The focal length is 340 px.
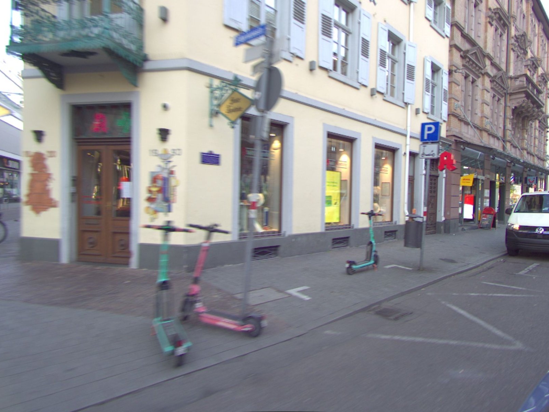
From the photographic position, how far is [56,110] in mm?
6886

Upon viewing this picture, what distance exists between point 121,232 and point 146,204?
878mm

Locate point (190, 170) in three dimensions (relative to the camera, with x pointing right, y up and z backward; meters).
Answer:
(-1.54, 0.64, -6.38)

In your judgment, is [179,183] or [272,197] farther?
[272,197]

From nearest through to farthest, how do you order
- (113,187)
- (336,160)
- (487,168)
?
1. (113,187)
2. (336,160)
3. (487,168)

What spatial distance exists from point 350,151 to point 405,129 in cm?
303

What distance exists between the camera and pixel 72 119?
6.92 meters

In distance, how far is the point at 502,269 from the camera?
25.4 feet

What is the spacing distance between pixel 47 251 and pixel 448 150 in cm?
1398

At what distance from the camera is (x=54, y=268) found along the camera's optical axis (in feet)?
21.1

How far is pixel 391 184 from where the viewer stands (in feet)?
39.3

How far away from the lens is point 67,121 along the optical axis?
270 inches

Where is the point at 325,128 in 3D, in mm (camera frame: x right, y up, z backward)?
(1337, 1956, -8878)

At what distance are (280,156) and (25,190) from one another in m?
5.43

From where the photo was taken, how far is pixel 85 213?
7.41 m

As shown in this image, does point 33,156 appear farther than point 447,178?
No

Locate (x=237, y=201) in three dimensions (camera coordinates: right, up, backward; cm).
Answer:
(-89, 11, -836)

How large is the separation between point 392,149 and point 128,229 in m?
8.80

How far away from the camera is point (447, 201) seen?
14.7 m

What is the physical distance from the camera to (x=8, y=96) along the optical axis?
24.2ft

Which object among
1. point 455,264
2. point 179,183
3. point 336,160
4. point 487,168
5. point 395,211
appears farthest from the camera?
point 487,168

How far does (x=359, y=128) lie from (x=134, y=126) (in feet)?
20.4
